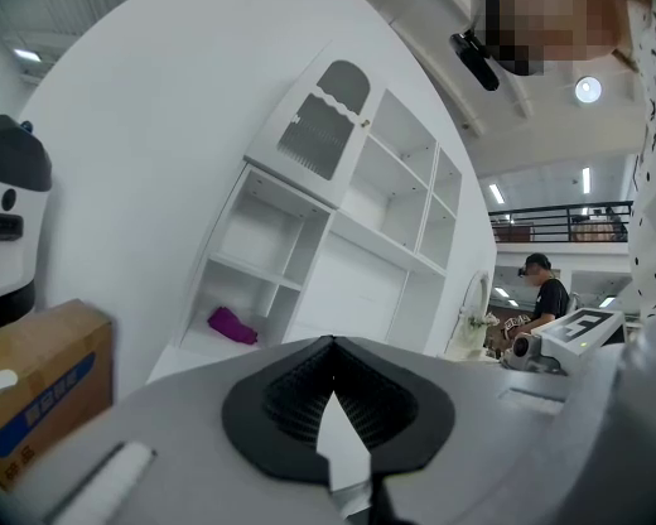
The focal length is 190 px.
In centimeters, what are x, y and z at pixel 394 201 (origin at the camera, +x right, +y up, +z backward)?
(34.0, 31.2, -91.1)

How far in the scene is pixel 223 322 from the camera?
563 millimetres

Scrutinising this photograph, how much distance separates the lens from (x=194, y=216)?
1.819ft

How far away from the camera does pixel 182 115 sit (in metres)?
0.474

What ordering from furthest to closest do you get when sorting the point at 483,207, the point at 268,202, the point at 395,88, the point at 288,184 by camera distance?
the point at 483,207
the point at 395,88
the point at 268,202
the point at 288,184

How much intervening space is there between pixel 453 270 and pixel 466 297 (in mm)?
389

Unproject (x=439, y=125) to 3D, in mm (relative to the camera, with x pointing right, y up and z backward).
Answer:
(903, 1093, -1172)

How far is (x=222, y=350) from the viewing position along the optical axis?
46.7cm

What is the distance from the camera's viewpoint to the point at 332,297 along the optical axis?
0.847 m

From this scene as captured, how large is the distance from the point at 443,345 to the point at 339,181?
5.101ft

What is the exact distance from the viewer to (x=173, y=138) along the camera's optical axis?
0.479m

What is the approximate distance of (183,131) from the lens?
1.606ft

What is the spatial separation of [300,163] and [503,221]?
5.006 metres

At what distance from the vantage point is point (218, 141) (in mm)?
552

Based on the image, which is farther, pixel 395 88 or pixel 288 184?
pixel 395 88

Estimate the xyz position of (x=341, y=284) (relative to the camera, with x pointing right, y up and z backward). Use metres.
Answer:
(0.060, -0.101, -0.861)

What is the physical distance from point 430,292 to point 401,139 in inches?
32.32

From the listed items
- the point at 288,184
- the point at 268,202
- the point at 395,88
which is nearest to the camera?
the point at 288,184

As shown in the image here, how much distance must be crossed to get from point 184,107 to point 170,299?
0.692m

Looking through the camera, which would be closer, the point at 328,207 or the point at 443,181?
the point at 328,207

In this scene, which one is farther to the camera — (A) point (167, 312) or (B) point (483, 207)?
(B) point (483, 207)

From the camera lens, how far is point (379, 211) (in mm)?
917

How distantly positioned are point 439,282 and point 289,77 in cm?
121.0
